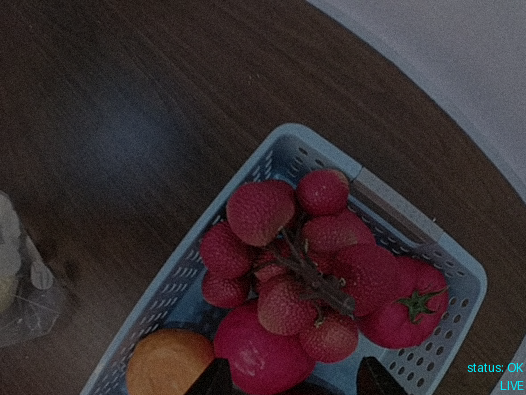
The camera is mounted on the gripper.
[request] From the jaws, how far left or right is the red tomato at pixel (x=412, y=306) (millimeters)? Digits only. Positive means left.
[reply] -91
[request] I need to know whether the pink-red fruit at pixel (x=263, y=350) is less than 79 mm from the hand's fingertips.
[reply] No.
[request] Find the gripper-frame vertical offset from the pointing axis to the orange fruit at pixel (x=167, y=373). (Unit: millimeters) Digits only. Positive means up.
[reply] -95
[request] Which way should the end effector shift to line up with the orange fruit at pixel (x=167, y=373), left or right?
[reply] left
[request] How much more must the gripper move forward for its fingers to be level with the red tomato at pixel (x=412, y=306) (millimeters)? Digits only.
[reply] 101
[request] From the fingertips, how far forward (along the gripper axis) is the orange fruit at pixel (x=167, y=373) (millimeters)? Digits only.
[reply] 61
